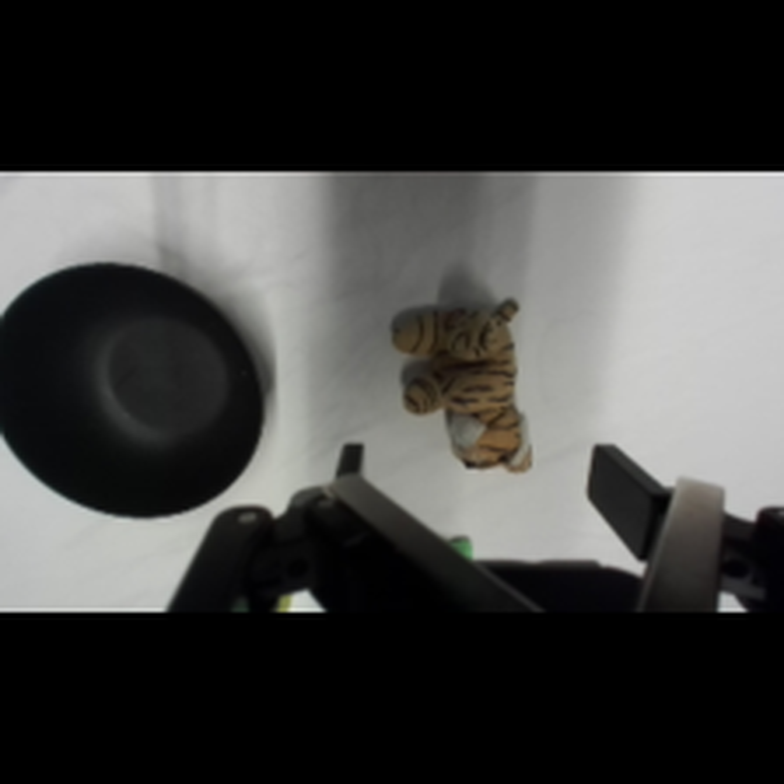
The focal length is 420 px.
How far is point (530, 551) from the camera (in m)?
0.409
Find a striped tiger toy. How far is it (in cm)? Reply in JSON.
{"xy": [467, 383], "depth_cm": 28.2}
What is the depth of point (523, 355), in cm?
35.4
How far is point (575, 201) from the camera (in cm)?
32.4
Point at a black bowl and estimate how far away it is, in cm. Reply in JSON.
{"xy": [131, 386], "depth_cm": 33.5}
